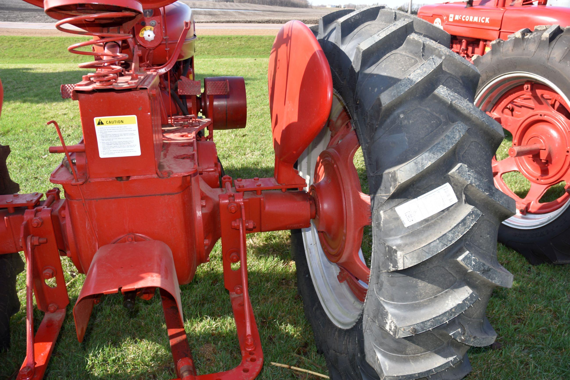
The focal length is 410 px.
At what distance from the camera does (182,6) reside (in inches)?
124

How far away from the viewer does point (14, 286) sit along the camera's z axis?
2229mm

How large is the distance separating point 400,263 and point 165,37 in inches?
88.3

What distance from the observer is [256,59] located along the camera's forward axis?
14945 millimetres

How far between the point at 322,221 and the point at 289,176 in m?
0.29

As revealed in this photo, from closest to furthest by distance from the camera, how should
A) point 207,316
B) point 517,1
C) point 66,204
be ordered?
point 66,204 → point 207,316 → point 517,1

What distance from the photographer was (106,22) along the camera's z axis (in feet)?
5.19

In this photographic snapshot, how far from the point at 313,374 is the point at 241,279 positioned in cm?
68

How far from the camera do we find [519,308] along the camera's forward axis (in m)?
2.52

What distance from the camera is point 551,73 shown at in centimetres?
271

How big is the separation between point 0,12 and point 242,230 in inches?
1276

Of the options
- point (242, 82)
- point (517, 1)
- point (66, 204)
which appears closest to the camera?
point (66, 204)

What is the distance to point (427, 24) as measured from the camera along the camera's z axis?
1531mm

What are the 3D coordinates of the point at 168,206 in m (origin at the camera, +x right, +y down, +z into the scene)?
(-0.46, 0.06, 1.61)

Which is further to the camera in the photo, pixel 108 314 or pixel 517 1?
pixel 517 1

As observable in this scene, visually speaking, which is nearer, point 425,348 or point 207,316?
point 425,348

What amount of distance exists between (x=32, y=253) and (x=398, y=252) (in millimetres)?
1428

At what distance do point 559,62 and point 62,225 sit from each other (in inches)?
120

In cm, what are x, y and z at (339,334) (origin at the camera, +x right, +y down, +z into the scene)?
(24, 63, 178)

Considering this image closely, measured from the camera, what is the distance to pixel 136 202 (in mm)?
1582

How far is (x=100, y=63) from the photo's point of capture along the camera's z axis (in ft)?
4.93

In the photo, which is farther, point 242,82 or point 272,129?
point 242,82

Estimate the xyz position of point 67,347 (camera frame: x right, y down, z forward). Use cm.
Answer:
(-117, 85, 220)
